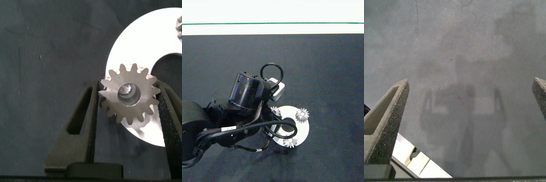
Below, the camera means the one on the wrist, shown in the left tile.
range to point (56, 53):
7 in
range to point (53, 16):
7 in
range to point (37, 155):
7 in
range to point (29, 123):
7 in
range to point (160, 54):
6 in
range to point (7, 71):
7 in
